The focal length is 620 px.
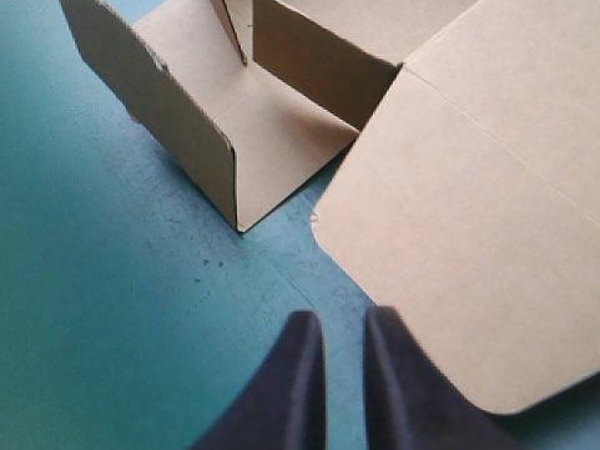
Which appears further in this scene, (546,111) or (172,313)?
(172,313)

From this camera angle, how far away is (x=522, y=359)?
23.4 cm

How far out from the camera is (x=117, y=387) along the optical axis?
35.2 cm

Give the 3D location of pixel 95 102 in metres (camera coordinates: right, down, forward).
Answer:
(-0.163, -0.098, 0.502)

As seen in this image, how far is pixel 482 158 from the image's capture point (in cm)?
26.3

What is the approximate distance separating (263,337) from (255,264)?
1.89 inches

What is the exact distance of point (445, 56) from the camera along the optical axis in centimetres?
28.4

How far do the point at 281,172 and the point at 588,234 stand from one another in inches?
8.38

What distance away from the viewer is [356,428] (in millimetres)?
305

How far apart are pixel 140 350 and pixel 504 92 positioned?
24.1 cm

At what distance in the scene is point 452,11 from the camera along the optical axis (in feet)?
1.471

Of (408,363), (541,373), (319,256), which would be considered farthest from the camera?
(319,256)

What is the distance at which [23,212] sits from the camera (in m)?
0.451

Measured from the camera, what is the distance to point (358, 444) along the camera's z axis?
30.0cm

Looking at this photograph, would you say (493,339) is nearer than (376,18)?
Yes

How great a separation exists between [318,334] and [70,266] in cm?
34.1

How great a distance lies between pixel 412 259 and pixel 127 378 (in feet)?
0.610

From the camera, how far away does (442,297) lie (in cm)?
24.7

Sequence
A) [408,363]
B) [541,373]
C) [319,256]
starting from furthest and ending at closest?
1. [319,256]
2. [541,373]
3. [408,363]

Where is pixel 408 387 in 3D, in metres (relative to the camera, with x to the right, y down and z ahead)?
(0.015, 0.023, 0.087)

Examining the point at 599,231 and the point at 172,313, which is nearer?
the point at 599,231

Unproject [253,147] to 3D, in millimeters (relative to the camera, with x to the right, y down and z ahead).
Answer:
(-32, -54, 429)

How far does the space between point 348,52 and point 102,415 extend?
237mm
